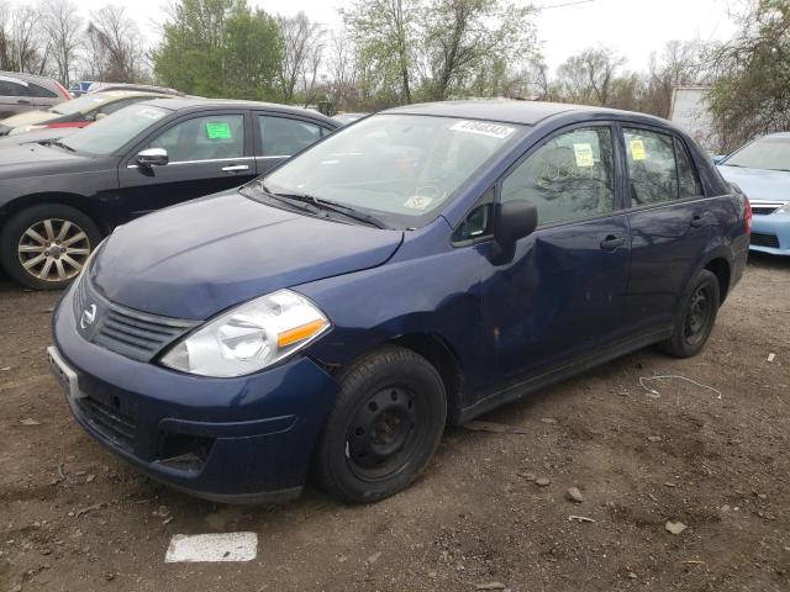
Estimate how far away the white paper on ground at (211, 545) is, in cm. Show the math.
Opposite edges: (167, 548), (257, 546)
Physical size ≈ 34.2 cm
Size in the image = √((257 - 167)² + (548 - 546)²) = 90 px
Focal length ≈ 640 px
Depth = focal length · physical size / size in the image = 640 · 34.2 / 90 = 243.2 cm
